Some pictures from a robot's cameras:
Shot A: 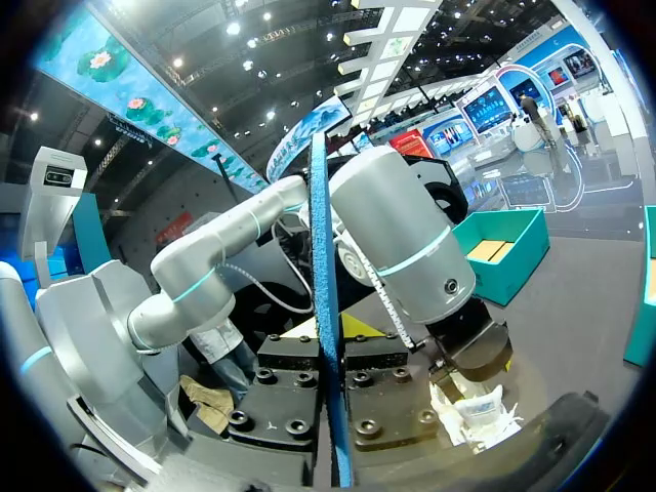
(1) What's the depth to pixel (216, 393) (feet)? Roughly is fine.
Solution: 4 feet
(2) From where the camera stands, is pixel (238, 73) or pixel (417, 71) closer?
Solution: pixel (238, 73)
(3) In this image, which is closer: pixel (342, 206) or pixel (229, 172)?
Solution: pixel (342, 206)
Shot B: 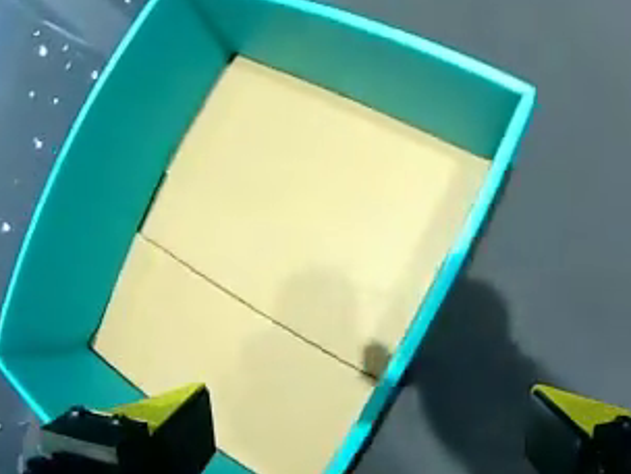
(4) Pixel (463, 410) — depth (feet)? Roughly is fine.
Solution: 1 foot
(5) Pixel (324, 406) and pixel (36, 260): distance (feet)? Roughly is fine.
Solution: 1 foot
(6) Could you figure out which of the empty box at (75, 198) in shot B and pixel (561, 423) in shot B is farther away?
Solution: the empty box at (75, 198) in shot B
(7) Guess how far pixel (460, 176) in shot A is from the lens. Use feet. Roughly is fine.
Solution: 18 feet
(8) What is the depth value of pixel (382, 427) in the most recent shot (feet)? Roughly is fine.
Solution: 1 foot
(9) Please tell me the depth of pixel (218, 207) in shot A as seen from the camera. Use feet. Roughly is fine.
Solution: 21 feet
